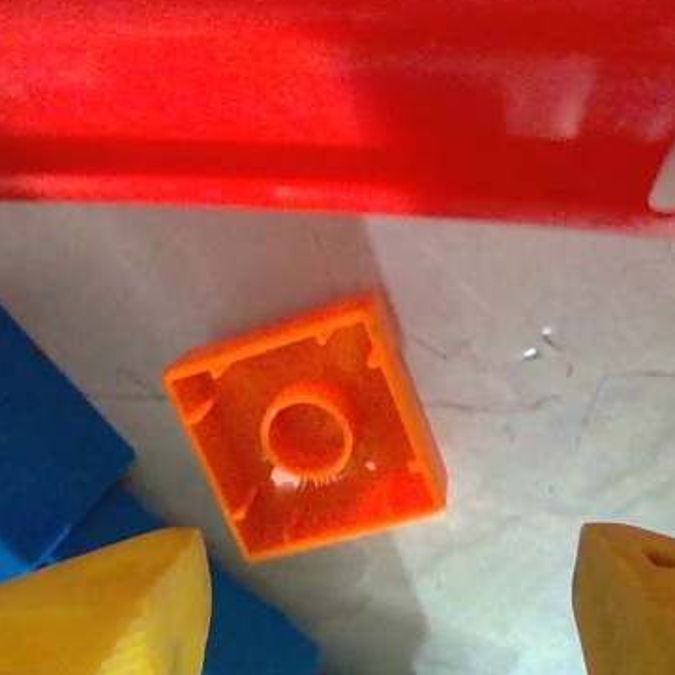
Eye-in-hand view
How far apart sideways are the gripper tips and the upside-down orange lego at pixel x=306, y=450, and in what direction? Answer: 1.2 centimeters to the left
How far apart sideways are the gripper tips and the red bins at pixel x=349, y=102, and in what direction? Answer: 0.4 centimeters to the left
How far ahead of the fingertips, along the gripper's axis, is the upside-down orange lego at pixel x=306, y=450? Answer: 1.7 centimeters
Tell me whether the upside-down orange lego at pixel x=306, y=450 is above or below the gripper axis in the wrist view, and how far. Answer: 0.5 centimeters up
